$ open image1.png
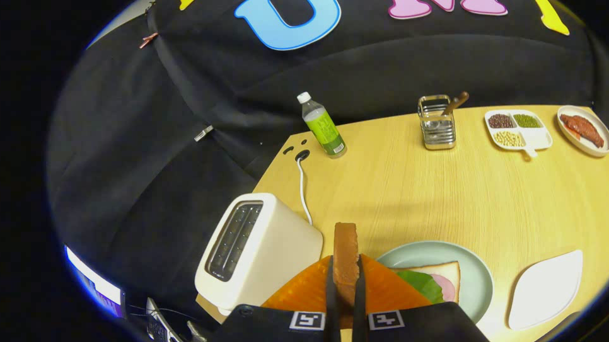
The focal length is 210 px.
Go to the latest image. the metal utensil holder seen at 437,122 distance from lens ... 0.36 m
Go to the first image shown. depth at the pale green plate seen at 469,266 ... 0.18 m
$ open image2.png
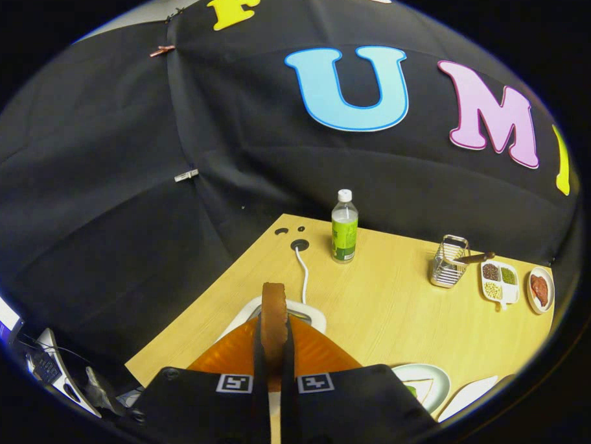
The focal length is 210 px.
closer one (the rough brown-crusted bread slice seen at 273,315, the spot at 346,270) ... the rough brown-crusted bread slice seen at 273,315
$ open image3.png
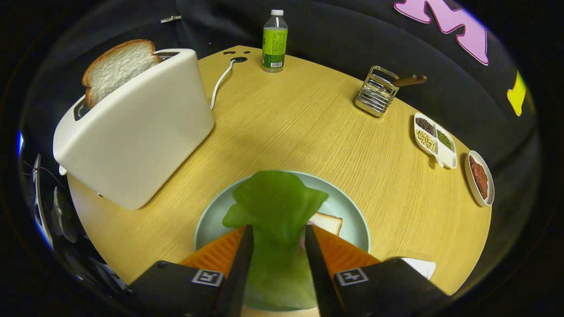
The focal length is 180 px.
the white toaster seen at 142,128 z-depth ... 0.15 m
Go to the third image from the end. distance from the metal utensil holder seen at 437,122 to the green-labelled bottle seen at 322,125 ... 0.28 m
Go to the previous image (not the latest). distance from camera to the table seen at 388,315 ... 0.38 m
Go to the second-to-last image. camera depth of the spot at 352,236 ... 0.50 m
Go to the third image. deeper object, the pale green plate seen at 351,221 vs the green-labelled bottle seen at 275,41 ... the green-labelled bottle
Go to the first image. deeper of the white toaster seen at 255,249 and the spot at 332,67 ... the spot at 332,67
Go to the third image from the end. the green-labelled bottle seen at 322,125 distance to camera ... 0.51 m
